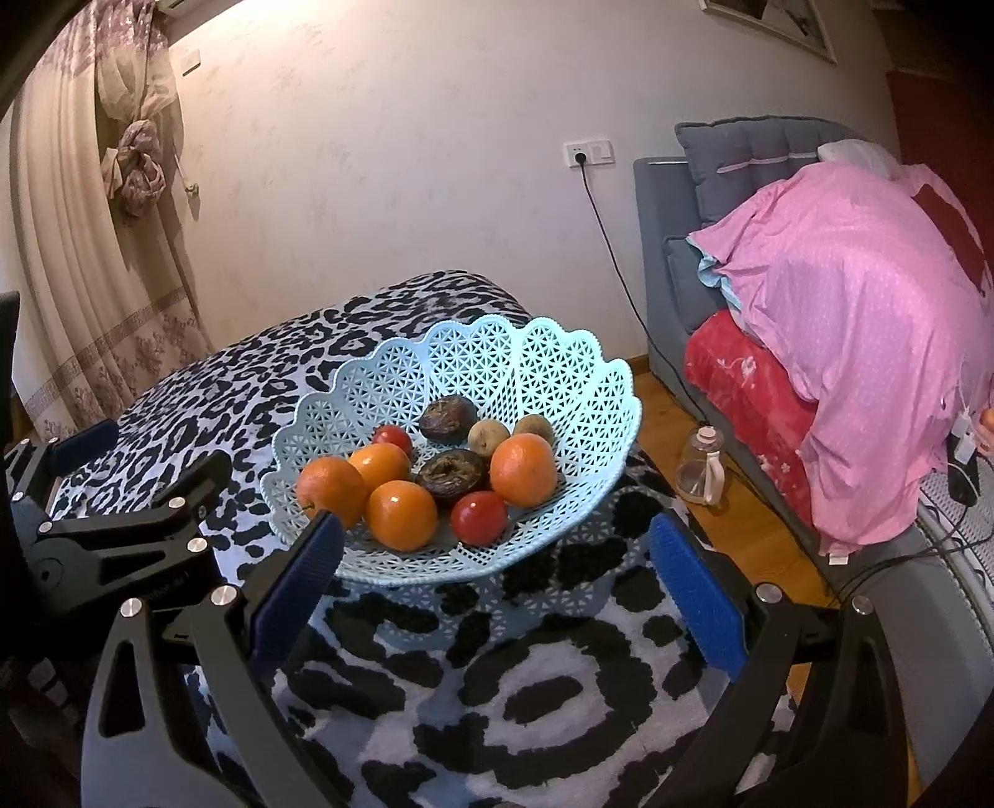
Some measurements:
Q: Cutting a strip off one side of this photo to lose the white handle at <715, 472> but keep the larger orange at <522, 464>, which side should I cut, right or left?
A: Right
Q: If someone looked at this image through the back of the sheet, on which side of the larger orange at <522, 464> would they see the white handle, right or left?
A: Left
